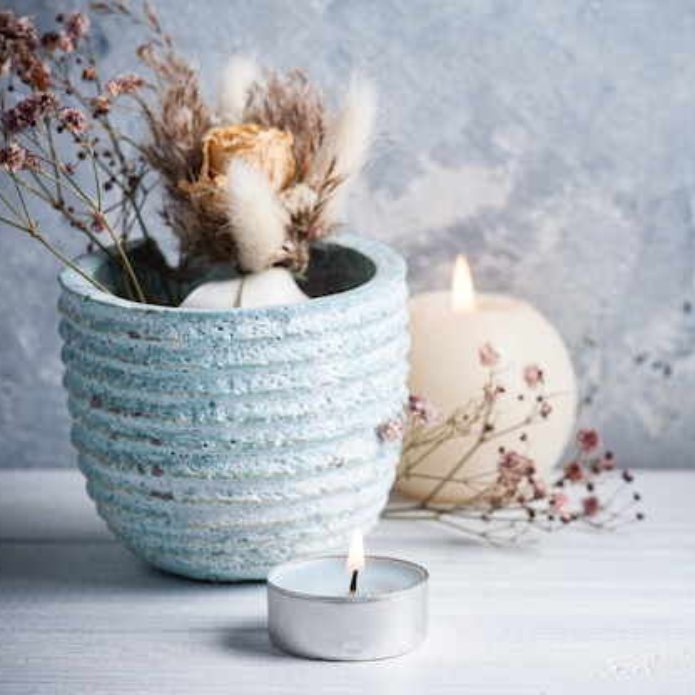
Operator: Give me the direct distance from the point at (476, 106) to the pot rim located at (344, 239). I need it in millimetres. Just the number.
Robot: 85
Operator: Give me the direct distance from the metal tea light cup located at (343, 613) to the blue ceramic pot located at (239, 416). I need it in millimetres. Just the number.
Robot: 57
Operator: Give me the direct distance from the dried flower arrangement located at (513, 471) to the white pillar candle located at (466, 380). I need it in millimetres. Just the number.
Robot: 34
